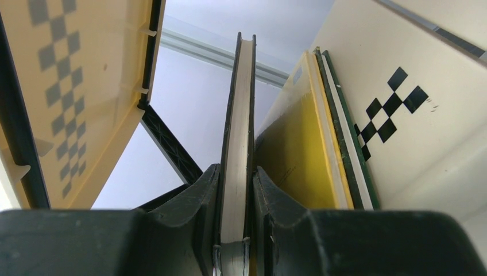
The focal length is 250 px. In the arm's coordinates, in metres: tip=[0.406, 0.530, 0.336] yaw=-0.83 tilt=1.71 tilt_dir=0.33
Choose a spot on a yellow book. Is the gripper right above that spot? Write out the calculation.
Yellow book: pixel (298, 156)
Where the gripper would land: (235, 171)
Gap right in the image ≈ 0.002 m
Gap up in the image ≈ 0.045 m
Image right, in the arm's axes = (cos(yaw), sin(yaw)) = (cos(-0.83), sin(-0.83)) = (0.675, -0.738)
Image up, in the arm's axes = (-sin(yaw), cos(yaw)) = (0.738, 0.675)
Move = gap right × image right + gap up × image up = 0.002 × (0.675, -0.738) + 0.045 × (0.738, 0.675) = (0.035, 0.029) m
Goal = tip + move = (0.406, 0.530) + (0.035, 0.029) = (0.441, 0.559) m
Length of the move = √(0.035² + 0.029²) = 0.045 m
Lined up (within 0.02 m)? 0.045 ≥ 0.02, so no
